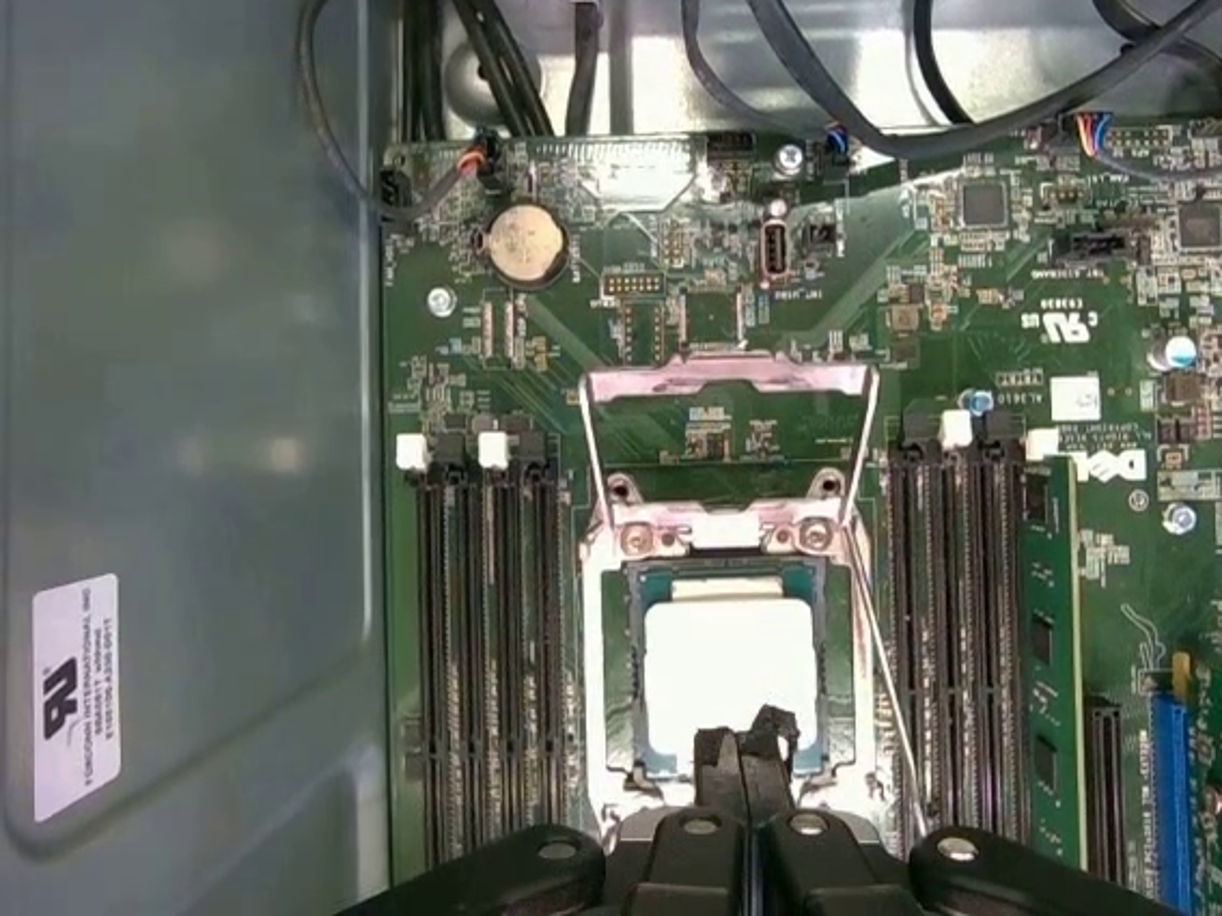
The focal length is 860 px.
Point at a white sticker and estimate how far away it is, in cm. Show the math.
Location: (74, 615)
Edges: (74, 583), (77, 798)
Size in the image = √((77 − 74)² + (798 − 583)²) = 215 px
Actual size ≈ 3.0 cm
Distance = focal length × actual size ÷ size in the image = 860 × 3.0 ÷ 215 = 12.0 cm
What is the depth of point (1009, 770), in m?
0.22
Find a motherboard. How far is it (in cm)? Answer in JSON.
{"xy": [964, 464], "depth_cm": 22.1}
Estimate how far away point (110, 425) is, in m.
0.13
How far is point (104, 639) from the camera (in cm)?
12.4
